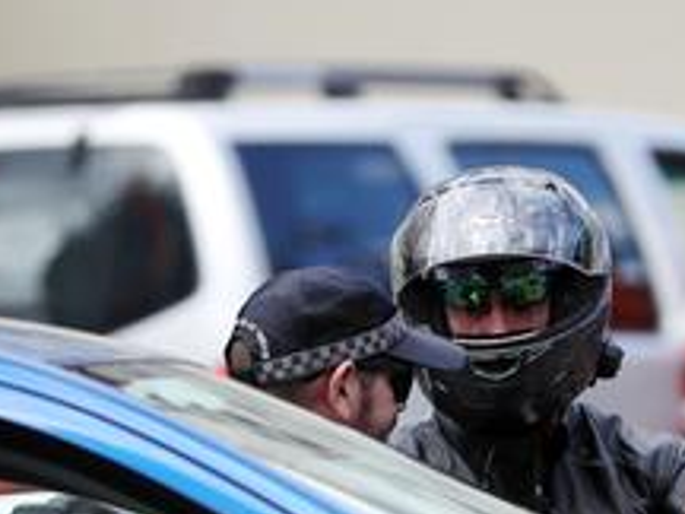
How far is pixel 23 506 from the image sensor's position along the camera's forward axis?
9.02 metres

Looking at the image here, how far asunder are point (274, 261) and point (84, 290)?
544mm

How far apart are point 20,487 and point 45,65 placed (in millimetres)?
30149

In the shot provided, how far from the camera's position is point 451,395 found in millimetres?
10524

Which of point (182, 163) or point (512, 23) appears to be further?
point (512, 23)

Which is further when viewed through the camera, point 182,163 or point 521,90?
point 521,90

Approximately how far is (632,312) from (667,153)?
158cm

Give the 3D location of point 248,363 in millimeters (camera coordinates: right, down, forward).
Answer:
(-128, 145, 10272)

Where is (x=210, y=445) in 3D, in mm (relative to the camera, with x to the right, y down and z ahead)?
(-141, 202, 8036)

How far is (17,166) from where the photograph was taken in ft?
69.6

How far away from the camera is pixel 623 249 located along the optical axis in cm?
2248

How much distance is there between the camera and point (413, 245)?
1082cm

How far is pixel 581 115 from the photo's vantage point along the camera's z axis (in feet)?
75.9

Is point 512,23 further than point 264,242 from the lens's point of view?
Yes

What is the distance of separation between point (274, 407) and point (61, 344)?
362 millimetres

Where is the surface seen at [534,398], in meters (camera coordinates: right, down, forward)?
(0.27, 0.20, 10.49)

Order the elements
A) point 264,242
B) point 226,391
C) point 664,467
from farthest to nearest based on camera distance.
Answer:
point 264,242
point 664,467
point 226,391

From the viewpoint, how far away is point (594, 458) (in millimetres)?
10751

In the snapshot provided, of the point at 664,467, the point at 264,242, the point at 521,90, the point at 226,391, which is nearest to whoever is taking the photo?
the point at 226,391

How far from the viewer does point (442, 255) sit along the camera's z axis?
10.7 metres

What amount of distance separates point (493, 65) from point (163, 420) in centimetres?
2657

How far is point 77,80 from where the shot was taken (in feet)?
115

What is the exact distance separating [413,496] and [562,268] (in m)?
2.03
